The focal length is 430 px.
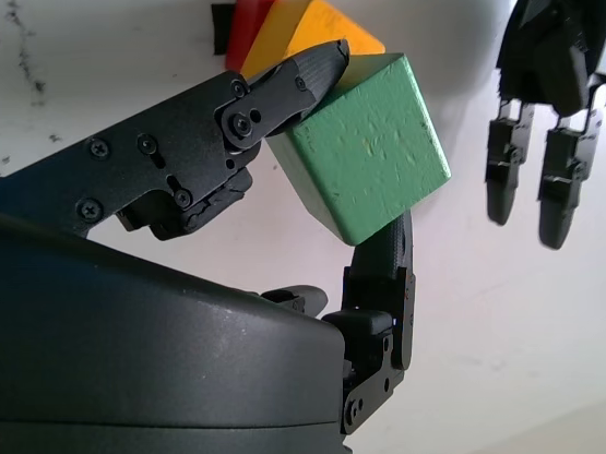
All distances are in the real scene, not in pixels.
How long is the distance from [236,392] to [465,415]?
0.58 metres

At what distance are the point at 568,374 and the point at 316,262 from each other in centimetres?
49.4

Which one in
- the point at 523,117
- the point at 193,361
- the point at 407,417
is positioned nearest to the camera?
the point at 193,361

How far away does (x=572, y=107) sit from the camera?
26.5cm

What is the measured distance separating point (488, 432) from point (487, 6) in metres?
0.55

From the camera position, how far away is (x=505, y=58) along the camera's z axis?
31.4 cm

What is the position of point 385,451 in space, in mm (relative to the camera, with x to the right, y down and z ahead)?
(103, 278, 529)

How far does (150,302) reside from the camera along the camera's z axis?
0.06 meters

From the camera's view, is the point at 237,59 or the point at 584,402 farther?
the point at 584,402

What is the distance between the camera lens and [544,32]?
0.890ft

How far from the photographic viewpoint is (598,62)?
0.26m

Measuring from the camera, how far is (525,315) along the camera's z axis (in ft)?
1.70

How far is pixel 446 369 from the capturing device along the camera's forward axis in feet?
1.65

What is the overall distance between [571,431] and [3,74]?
2.643ft

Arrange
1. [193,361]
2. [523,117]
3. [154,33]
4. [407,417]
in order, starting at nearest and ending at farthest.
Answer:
[193,361], [154,33], [523,117], [407,417]

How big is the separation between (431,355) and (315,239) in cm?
22.6

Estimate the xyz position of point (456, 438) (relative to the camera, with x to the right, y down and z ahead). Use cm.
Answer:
(20.9, 28.7, 57.9)

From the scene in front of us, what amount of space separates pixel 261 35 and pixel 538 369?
1.908 ft

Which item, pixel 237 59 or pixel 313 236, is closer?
pixel 237 59

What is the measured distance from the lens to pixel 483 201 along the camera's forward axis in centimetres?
41.4

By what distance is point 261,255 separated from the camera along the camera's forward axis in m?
0.35

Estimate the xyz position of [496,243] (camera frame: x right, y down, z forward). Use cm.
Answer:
(20.2, 1.8, 44.6)

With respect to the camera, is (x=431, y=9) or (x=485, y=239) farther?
(x=485, y=239)
